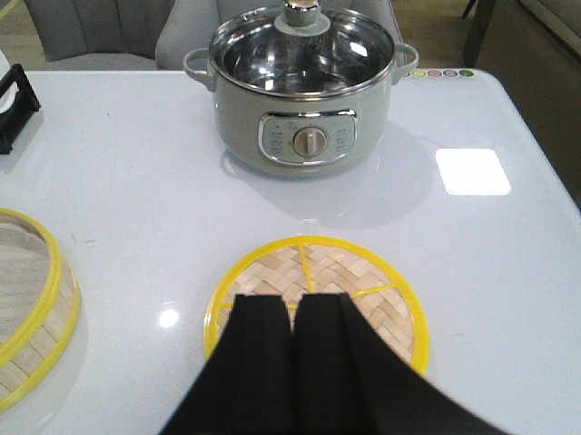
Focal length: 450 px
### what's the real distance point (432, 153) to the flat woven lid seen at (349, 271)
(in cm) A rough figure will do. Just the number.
28

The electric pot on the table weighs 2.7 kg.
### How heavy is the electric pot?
The electric pot weighs 2.7 kg.

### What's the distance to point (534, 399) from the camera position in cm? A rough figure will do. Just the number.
42

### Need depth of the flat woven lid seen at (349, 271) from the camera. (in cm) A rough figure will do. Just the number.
48

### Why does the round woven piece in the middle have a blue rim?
Its rim is actually yellow, not blue.

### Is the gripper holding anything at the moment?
Nothing that can be seen.

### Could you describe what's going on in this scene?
A pale table holds an electric cooking pot with a clear cover and a front dial, along with a round woven piece edged in yellow and a matching woven basket at the left. Dark gripper parts reach in from the bottom, over the woven piece. Grey chairs stand behind the table.

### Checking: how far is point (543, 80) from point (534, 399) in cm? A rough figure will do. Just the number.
115

